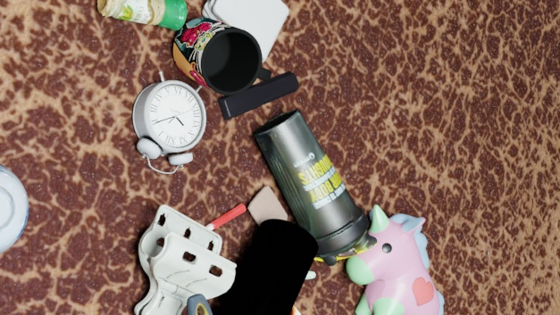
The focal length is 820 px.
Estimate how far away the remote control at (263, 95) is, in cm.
114.0
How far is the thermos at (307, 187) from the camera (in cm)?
114.6
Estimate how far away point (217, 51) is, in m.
1.003
